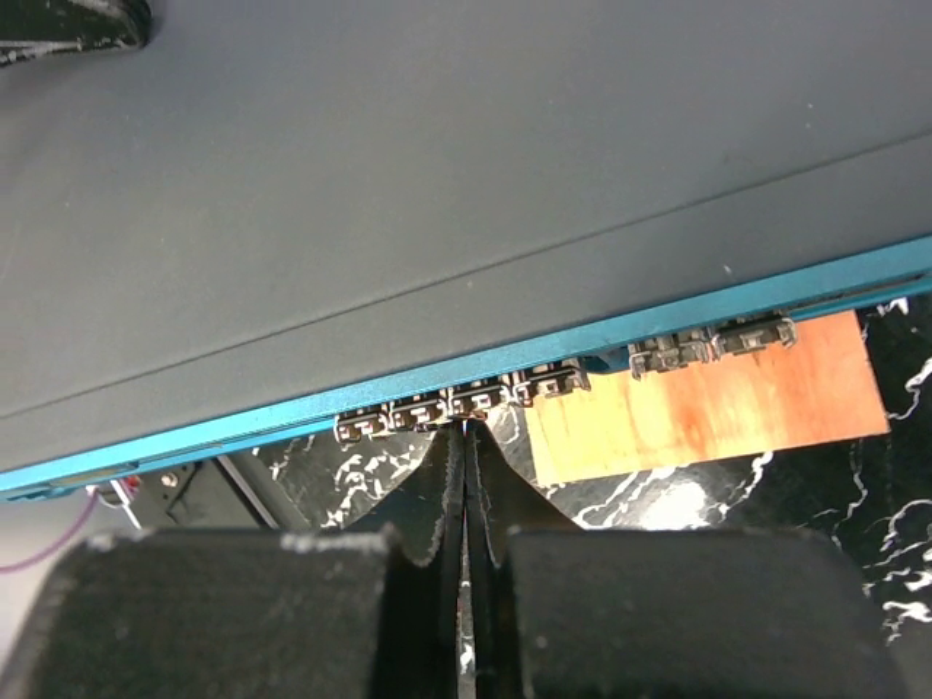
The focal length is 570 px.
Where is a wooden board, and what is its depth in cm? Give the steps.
Location: (772, 399)
Edge pixels: (529, 431), (872, 371)
Size in pixels = sqrt((872 - 529)**2 + (431 - 371)**2) = 348 px
True size ~ 22.1 cm
Depth = focal length * true size / size in pixels = 570 * 22.1 / 348 = 36.2 cm
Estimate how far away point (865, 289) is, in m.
0.094
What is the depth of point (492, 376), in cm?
11.6
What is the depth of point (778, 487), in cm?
36.6
